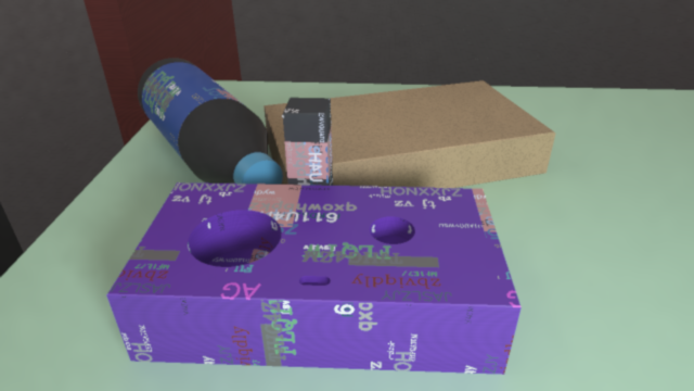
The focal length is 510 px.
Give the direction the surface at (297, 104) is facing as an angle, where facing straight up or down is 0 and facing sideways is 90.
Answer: ~0°.
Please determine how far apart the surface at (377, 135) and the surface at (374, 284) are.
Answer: ~17.2cm.
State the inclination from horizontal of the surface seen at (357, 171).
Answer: ~90°.
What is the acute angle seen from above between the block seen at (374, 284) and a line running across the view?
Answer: ~3°.
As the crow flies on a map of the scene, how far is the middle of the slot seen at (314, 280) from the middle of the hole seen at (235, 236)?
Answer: ~5.5cm.
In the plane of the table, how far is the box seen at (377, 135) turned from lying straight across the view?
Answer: ~15°.
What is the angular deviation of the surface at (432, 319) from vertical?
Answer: ~0°.
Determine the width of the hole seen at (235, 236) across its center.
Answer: ~4.8cm.
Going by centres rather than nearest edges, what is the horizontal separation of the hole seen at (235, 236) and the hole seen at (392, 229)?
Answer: ~8.3cm.
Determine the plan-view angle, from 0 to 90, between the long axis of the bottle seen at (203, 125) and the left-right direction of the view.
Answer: ~56°.
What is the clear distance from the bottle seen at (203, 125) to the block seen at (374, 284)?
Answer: ~1.7cm.
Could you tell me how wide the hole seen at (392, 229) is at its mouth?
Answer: ~2.4cm.
